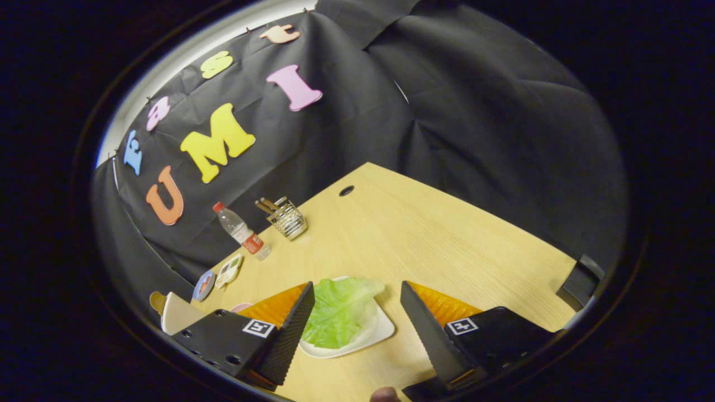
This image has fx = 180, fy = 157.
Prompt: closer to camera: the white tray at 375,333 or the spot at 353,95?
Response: the white tray at 375,333

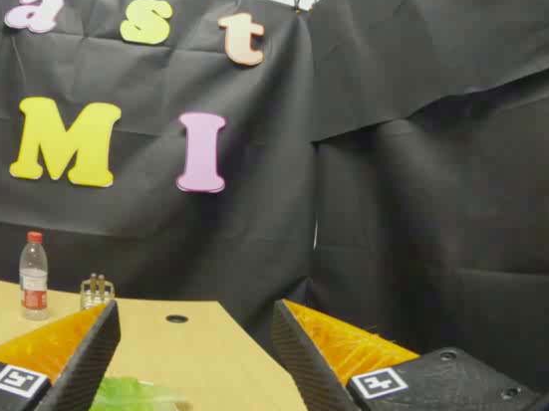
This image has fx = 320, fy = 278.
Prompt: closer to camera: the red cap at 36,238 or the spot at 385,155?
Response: the red cap at 36,238

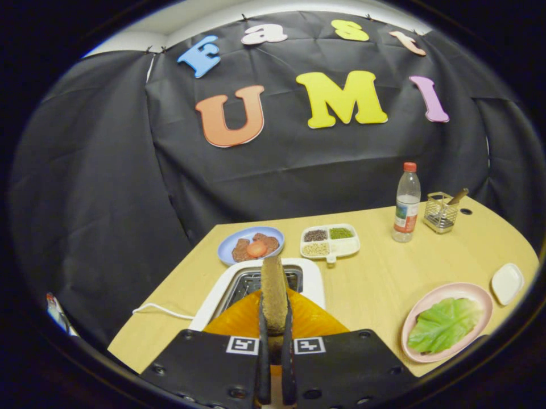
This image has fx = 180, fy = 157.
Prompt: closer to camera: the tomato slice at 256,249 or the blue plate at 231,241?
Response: the tomato slice

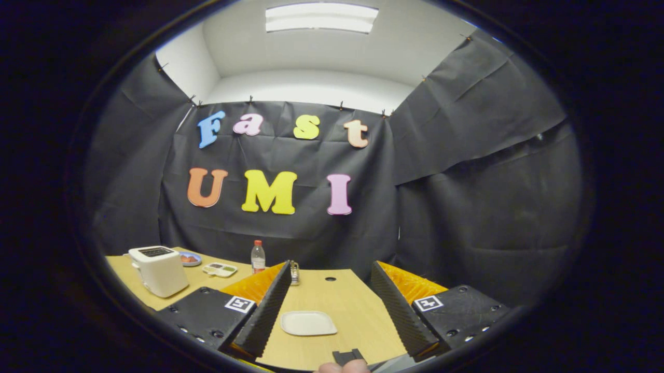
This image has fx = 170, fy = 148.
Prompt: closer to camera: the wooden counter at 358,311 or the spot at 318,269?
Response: the wooden counter at 358,311

